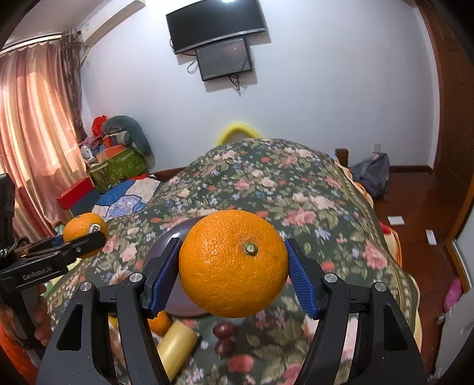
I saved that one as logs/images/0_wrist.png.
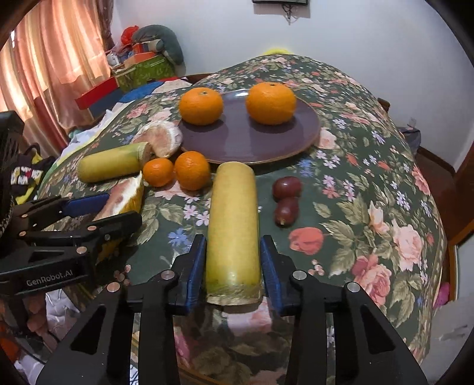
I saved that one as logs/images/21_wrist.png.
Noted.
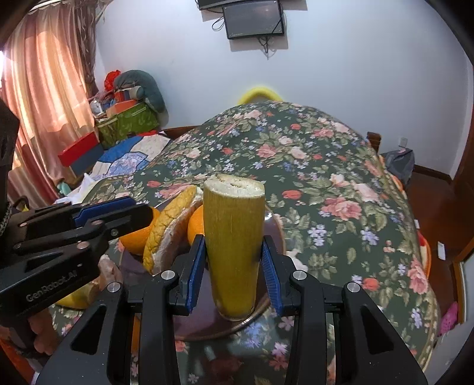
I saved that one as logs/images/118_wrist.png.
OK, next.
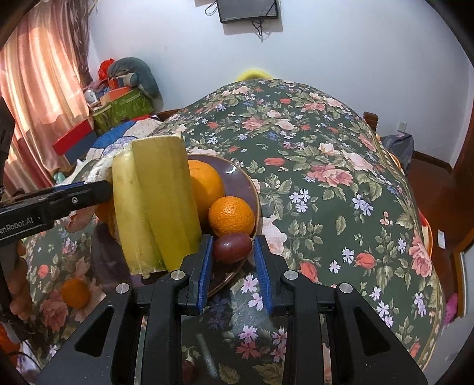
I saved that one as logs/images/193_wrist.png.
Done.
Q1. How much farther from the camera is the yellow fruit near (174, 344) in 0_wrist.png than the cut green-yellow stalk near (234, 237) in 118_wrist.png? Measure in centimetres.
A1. 5.0

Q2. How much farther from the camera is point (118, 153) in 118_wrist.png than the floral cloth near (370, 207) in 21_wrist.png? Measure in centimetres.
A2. 70.2

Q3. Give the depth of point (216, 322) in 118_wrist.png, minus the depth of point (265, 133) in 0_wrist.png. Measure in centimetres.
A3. -126.9

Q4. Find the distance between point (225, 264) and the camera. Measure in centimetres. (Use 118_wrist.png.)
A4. 10.2

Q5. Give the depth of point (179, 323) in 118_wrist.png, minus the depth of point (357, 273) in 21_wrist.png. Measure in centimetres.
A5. 2.1

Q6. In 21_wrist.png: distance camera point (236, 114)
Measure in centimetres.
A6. 25.6

